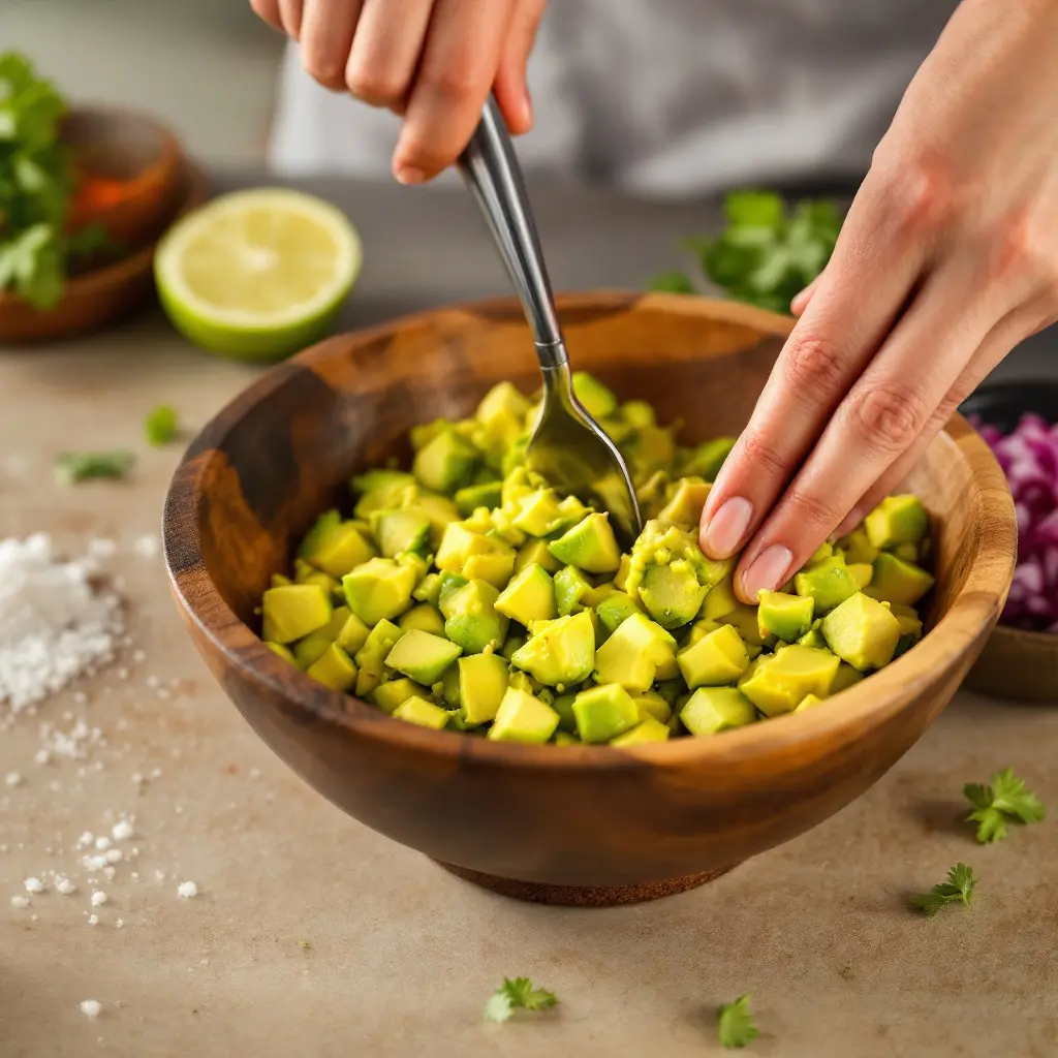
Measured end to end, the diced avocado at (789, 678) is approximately 2.2 centimeters.
